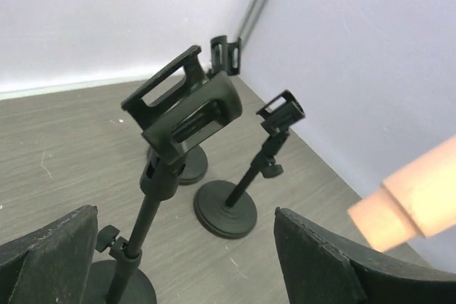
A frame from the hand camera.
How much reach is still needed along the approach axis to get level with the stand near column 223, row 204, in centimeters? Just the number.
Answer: 21.9
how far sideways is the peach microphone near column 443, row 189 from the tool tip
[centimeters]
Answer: 10.7 to the right
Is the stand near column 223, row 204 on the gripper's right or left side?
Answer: right
